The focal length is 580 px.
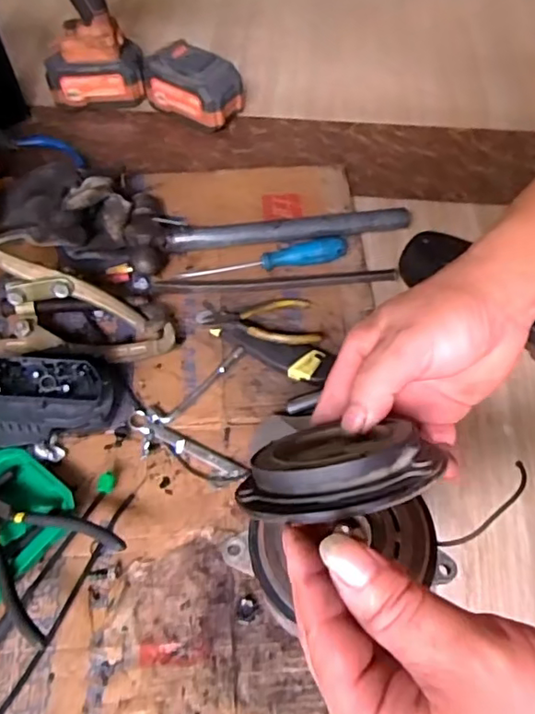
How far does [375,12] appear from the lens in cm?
101.4

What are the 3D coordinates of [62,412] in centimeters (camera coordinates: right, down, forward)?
(-18.8, 5.0, 53.0)

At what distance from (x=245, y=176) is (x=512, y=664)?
0.682 m

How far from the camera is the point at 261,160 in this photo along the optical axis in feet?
2.604

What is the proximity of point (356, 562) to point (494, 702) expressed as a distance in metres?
0.057

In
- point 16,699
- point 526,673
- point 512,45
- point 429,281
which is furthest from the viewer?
point 512,45

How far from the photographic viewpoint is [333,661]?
7.89 inches

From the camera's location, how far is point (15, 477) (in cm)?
54.1

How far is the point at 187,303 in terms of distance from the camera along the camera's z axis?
0.655 meters

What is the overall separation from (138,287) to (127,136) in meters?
0.289

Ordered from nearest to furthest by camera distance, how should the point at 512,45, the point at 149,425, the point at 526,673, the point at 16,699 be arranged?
the point at 526,673 → the point at 16,699 → the point at 149,425 → the point at 512,45

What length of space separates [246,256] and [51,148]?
1.176 feet

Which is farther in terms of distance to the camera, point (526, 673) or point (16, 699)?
point (16, 699)

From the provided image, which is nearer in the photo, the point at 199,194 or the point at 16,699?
the point at 16,699

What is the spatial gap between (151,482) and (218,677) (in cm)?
17.4

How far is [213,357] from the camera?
613 millimetres

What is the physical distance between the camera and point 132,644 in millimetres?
483

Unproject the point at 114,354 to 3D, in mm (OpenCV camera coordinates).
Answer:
(-156, -3, 591)

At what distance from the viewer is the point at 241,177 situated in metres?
0.765

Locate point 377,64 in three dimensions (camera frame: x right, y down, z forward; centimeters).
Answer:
(17.5, -46.4, 91.9)

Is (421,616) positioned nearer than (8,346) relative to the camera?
Yes

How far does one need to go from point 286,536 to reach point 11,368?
1.252 ft

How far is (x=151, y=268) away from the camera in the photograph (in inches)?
25.16
